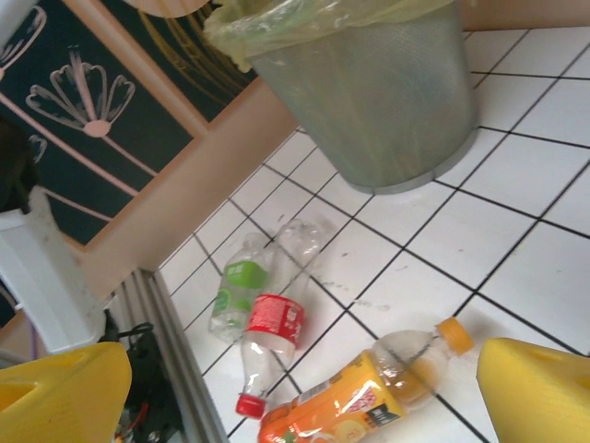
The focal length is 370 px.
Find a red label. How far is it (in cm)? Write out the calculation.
Pixel: (277, 316)
Endpoints: (253, 309), (301, 324)
Span in the image = sqrt((301 - 253)^2 + (324 - 309)^2) = 50 px
Physical span: about 5.7 cm
Depth = focal length * physical span / span in the image = 370 * 5.7 / 50 = 42.2 cm
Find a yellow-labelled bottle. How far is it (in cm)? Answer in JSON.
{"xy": [394, 376], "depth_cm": 29.8}
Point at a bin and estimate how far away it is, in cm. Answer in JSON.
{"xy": [370, 73], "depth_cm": 36.3}
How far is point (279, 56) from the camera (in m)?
0.362
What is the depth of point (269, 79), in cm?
41.3
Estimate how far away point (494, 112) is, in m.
0.485
